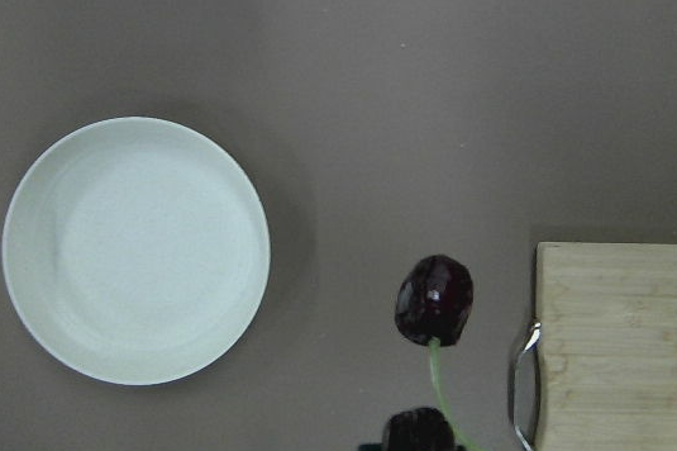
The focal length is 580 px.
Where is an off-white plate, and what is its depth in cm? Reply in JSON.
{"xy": [136, 237], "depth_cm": 45.9}
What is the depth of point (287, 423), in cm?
46.3
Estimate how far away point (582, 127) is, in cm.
47.0
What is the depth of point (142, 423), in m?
0.461
